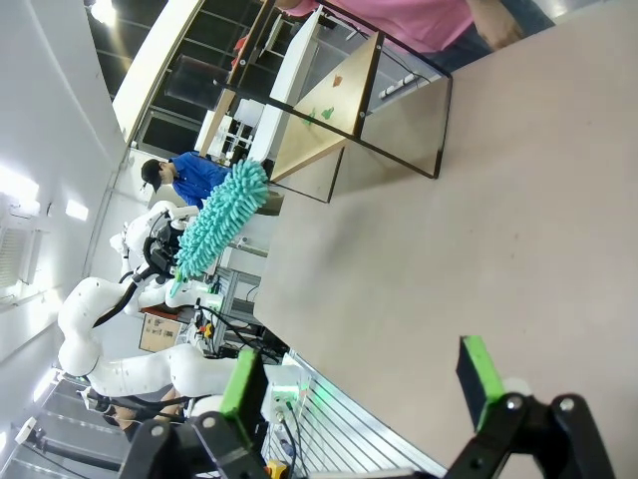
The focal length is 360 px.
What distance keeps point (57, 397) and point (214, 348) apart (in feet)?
9.776

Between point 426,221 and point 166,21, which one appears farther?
point 166,21

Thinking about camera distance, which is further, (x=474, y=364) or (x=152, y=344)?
(x=152, y=344)

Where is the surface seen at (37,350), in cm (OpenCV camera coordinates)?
(-346.3, 128.7, 351.6)

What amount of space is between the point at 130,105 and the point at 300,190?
171.49 inches

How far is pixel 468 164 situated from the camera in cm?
47.5

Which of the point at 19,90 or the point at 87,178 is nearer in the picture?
the point at 19,90

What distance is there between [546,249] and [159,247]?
2.534ft

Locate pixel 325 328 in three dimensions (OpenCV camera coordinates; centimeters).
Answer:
(2.8, 16.2, 72.4)

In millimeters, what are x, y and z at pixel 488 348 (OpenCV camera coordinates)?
(199, 112, 363)

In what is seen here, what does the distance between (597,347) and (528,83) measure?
1.131ft

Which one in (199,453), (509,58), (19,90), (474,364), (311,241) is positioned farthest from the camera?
(19,90)

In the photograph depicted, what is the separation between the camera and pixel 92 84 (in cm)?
272.2

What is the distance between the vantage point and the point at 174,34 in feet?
13.546

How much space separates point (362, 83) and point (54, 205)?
373.3 centimetres

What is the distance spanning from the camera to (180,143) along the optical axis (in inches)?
186.95

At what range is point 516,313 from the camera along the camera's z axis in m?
0.344

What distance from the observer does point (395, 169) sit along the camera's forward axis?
0.655m

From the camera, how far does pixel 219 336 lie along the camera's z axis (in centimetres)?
227.1

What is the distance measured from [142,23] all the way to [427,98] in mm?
5096

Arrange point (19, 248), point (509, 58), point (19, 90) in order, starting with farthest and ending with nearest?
point (19, 248), point (19, 90), point (509, 58)

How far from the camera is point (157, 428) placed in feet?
0.290

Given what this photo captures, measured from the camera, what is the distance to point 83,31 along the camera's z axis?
2000 mm
